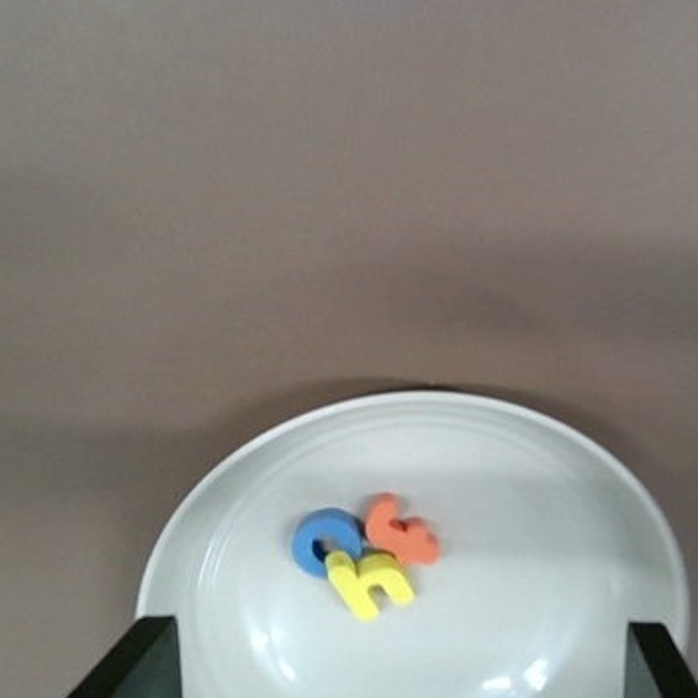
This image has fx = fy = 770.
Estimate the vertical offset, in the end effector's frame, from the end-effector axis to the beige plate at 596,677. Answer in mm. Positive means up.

-84

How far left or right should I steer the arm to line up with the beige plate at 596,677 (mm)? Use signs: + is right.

67

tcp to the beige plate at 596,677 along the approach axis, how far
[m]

0.134

